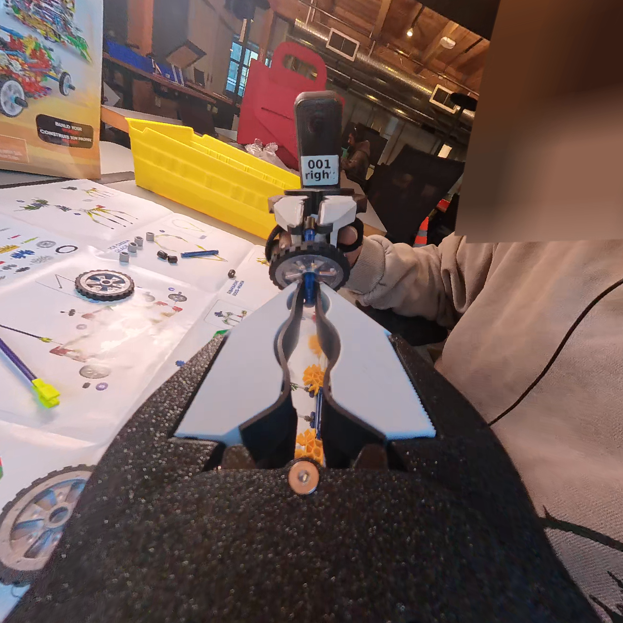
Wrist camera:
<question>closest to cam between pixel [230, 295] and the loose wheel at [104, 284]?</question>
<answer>It looks like the loose wheel at [104, 284] is nearer.</answer>
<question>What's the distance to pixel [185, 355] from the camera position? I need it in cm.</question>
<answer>It's about 23.1 cm away.</answer>
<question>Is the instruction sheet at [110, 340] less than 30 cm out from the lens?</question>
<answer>Yes.</answer>
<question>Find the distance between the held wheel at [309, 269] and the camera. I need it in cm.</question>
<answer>It's roughly 14.2 cm from the lens.</answer>
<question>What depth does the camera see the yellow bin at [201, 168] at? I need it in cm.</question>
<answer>Roughly 44.8 cm.</answer>
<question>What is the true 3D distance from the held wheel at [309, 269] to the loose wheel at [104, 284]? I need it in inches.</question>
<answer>It comes to 9.0 in.</answer>
